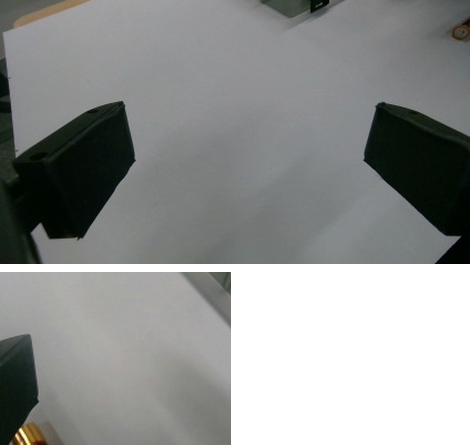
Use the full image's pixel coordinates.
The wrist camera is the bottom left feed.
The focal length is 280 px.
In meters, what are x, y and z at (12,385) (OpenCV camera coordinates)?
(-0.028, 0.007, 0.081)

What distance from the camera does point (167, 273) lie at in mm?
168

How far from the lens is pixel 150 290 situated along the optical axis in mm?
168

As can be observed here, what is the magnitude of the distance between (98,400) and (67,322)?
5.1 cm

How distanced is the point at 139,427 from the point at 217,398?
0.045 meters

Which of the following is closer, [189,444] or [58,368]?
[189,444]

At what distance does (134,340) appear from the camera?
0.534 ft

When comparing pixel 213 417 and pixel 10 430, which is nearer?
pixel 10 430

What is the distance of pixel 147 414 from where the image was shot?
15.2cm

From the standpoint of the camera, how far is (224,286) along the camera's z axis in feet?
0.507

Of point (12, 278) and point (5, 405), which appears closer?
point (5, 405)

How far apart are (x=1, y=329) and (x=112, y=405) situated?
0.084 meters

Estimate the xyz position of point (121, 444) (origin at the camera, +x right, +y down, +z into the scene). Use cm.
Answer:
(0.4, 4.5, 15.2)

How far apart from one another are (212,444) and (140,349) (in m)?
0.063

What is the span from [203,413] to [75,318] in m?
0.092

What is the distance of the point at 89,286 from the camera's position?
175 millimetres

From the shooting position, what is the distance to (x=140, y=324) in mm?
164

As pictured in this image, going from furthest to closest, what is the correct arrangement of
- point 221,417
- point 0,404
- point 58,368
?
point 58,368 → point 221,417 → point 0,404

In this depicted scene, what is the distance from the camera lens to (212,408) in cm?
14.7

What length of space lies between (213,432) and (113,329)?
0.262 ft

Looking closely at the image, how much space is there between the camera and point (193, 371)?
0.502 feet

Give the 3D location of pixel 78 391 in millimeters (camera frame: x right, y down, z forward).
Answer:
(-20, 18, 162)

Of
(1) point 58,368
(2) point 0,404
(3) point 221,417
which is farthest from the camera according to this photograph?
(1) point 58,368
